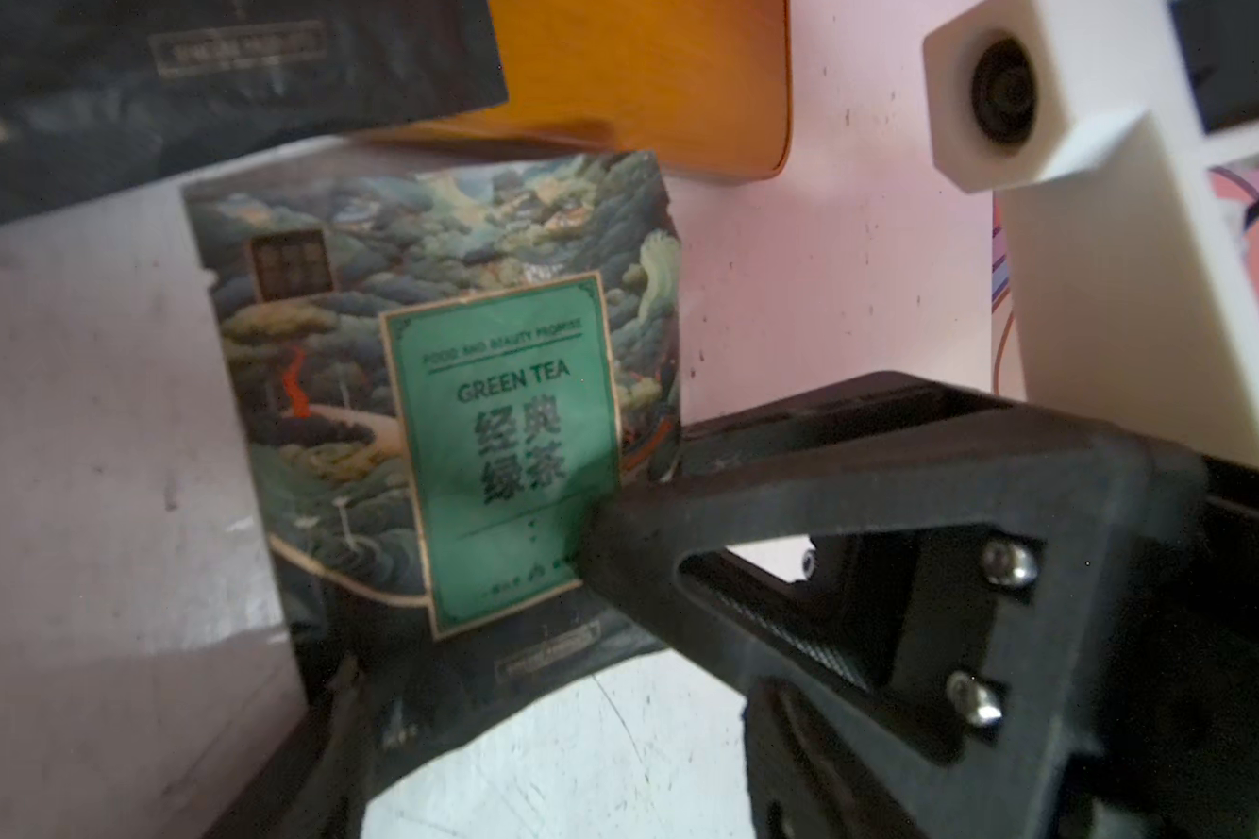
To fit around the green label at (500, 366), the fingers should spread 3.5 cm.
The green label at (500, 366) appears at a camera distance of 9.7 cm.
